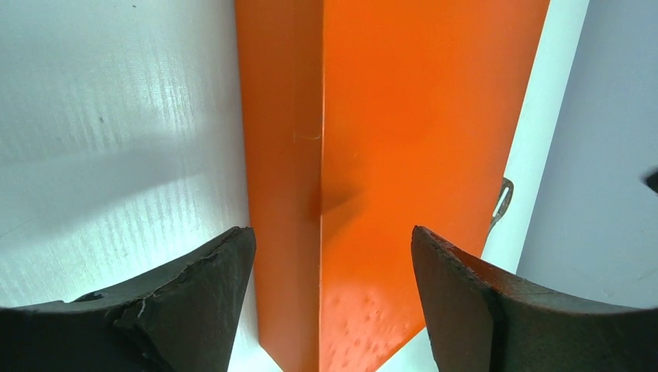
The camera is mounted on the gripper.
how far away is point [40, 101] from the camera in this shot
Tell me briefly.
124 mm or so.

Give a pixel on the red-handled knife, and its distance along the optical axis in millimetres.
I can't spot any red-handled knife.

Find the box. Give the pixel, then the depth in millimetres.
[403, 139], 177 mm

